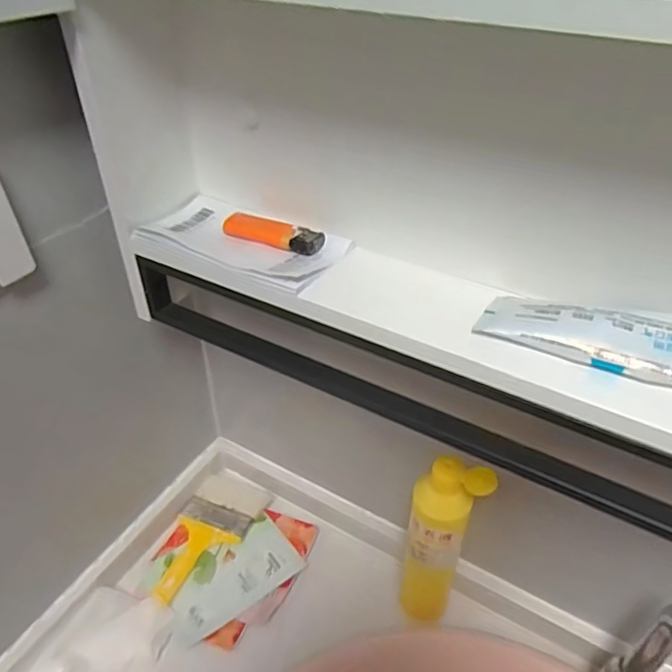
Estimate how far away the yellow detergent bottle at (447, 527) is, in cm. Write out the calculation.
Edge pixels: (475, 465), (410, 619)
True span ≈ 16.2 cm
Apparent span = sqrt((475 - 410)^2 + (619 - 465)^2) = 167 px
Focal length ≈ 570 px
Depth = focal length * true span / apparent span = 570 * 16.2 / 167 = 55.3 cm
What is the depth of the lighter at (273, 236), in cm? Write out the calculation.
Edge pixels: (223, 221), (323, 246)
True span ≈ 8.2 cm
Apparent span = sqrt((323 - 223)^2 + (246 - 221)^2) = 103 px
Depth = focal length * true span / apparent span = 570 * 8.2 / 103 = 45.4 cm
